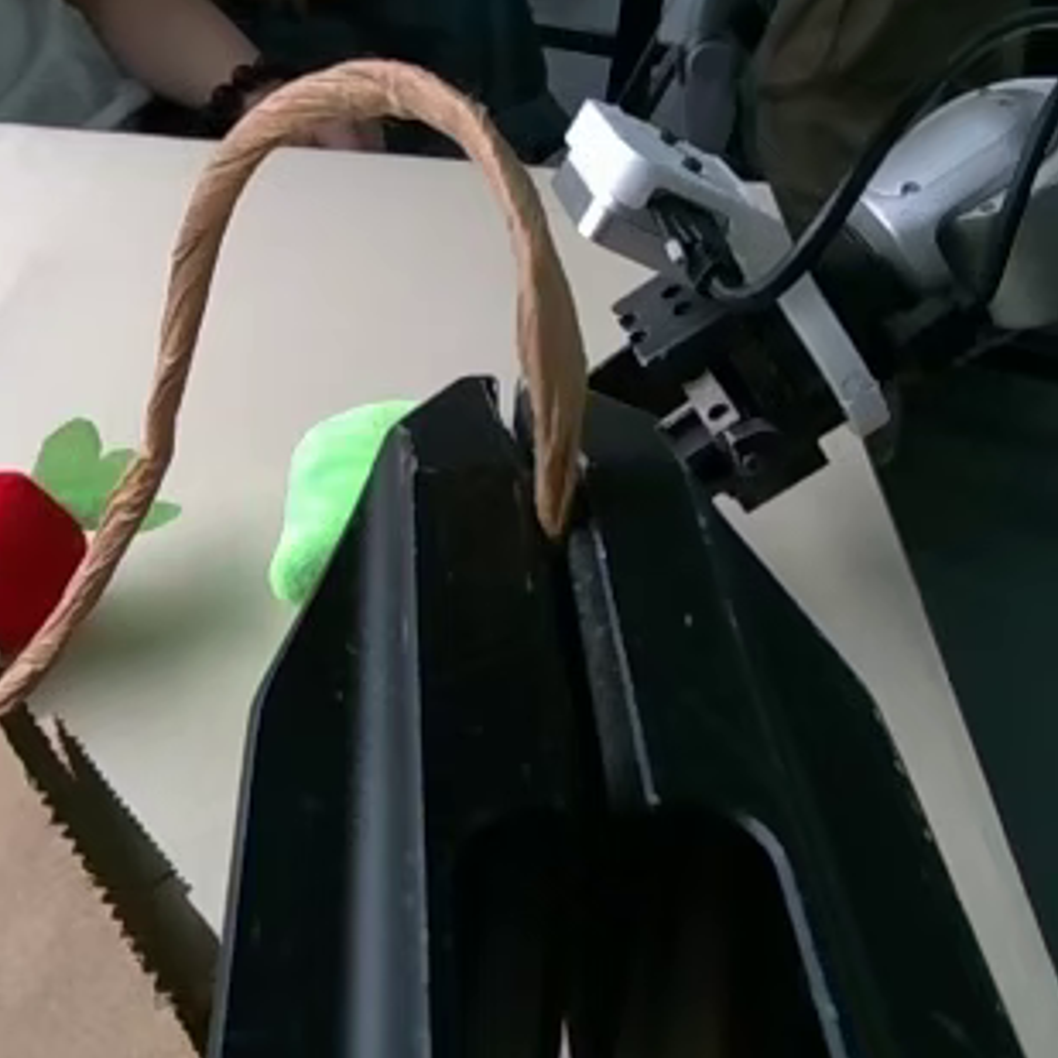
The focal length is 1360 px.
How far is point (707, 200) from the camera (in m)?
0.349
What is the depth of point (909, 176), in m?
0.360
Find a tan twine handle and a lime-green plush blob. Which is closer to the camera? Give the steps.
Tan twine handle: at (549, 316), depth ≈ 7.9 cm
Lime-green plush blob: at (337, 457), depth ≈ 36.5 cm
Comparison: 7.9 < 36.5
Closer: tan twine handle
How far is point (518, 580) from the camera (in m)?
0.070
